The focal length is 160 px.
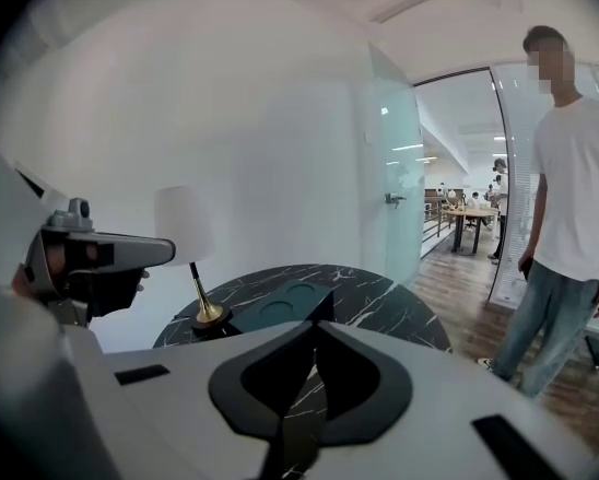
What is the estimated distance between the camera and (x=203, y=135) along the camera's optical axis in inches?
22.45

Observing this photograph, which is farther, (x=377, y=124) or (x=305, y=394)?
(x=377, y=124)

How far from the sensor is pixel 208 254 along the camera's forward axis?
377mm

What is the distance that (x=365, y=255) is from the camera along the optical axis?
117.4 cm

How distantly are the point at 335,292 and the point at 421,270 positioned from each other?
81.51 inches

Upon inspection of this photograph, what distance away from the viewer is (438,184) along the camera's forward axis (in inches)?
92.72

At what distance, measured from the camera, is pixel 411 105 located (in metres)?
1.17

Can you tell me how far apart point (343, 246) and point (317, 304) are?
28.07 inches

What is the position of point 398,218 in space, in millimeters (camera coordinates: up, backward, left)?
(176, -1154, -773)

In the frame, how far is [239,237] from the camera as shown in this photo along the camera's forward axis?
2.344 feet

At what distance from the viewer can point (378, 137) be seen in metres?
1.07

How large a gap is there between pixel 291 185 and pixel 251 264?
42.2cm

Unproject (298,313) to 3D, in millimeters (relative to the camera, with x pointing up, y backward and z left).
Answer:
(-167, -358, 4)

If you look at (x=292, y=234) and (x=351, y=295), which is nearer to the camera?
(x=351, y=295)

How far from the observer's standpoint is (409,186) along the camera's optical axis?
1.23 m

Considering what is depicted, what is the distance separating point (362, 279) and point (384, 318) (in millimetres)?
226

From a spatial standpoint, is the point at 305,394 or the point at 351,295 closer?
the point at 305,394
